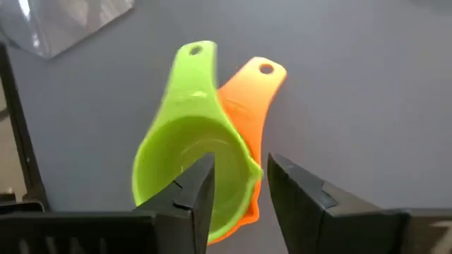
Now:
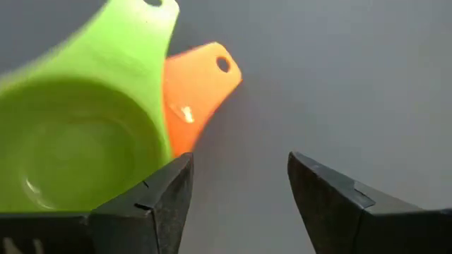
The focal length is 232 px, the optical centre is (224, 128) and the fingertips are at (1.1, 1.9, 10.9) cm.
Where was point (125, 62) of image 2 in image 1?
[192, 96]
